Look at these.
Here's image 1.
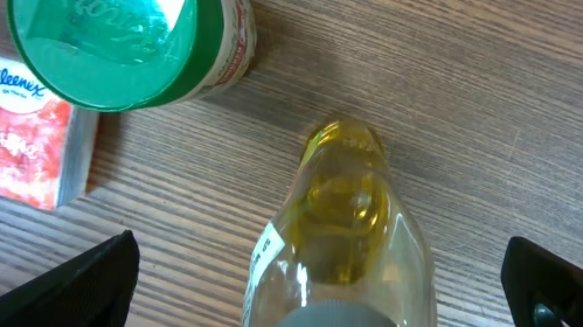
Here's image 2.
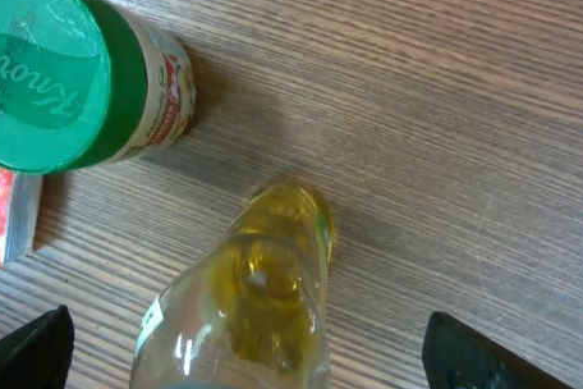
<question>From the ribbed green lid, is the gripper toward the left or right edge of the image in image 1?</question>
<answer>right</answer>
